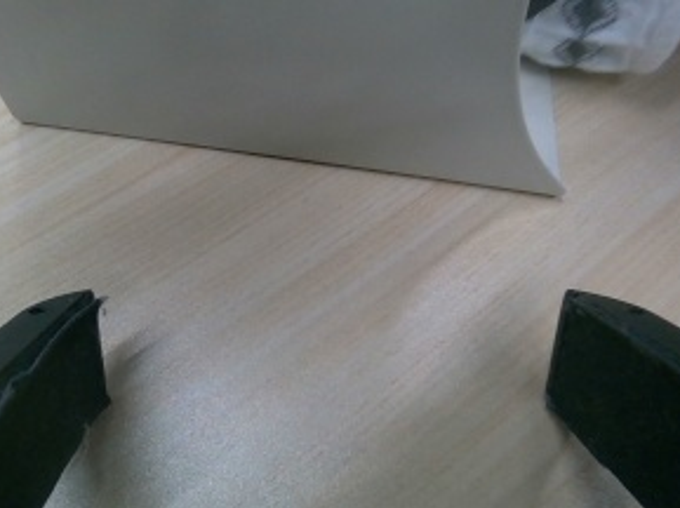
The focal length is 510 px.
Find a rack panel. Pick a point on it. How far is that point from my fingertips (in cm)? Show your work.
Where the fingertips would meet: at (316, 316), depth ~ 11.4 cm
Rack panel: at (245, 71), depth ~ 10.7 cm
Forward = object depth - fingertip depth = 10.7 - 11.4 = -0.7 cm
Right of the fingertips ~ -1.5 cm
Down from the fingertips ~ -5.2 cm
Total distance = sqrt(forward**2 + right**2 + down**2) = sqrt((-0.7)**2 + (-1.5)**2 + (-5.2)**2) = 5.5 cm
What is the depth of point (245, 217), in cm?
12.3
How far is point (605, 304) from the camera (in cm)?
7.9
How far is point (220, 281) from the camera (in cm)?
11.5
